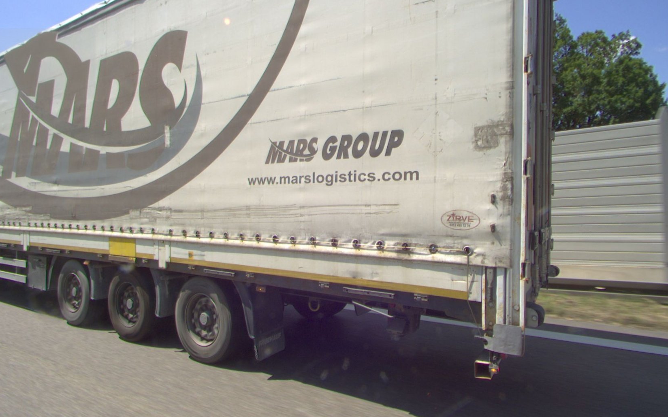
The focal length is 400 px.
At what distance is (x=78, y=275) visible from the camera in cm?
521

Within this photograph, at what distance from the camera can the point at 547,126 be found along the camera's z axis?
7.76 feet

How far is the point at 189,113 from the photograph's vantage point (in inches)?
158

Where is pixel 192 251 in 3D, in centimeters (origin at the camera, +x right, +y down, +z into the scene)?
(-142, 41, 396)

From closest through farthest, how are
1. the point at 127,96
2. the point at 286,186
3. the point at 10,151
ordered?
the point at 286,186
the point at 127,96
the point at 10,151

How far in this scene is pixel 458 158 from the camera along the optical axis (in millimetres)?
2644

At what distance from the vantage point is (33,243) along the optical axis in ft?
18.9

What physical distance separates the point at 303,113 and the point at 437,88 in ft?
3.62

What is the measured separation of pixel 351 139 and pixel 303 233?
829 millimetres

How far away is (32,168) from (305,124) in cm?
496

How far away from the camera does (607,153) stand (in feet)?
24.4

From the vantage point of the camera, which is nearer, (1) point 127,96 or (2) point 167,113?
(2) point 167,113

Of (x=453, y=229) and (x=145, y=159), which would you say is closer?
(x=453, y=229)

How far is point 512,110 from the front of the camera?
2478mm

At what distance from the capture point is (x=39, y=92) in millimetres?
5781

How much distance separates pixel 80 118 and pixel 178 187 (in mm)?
2188

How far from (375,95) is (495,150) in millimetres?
927

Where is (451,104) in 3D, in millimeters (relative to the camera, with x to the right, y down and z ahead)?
(778, -667, 2663)

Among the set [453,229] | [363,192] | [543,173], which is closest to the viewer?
[543,173]

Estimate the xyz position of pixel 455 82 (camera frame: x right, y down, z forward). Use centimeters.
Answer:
(80, -79, 262)

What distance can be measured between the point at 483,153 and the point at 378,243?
92 cm

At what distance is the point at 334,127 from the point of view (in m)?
3.09

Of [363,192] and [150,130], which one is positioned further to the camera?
[150,130]
